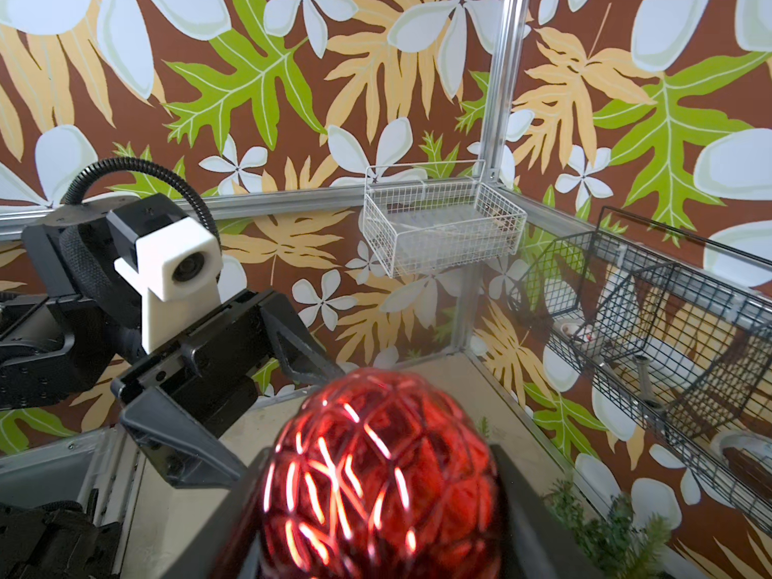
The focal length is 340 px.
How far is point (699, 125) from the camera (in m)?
0.393
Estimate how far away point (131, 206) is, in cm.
17.1
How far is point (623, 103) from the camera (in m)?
0.467
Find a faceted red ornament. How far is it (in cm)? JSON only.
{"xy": [382, 475], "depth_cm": 6.4}
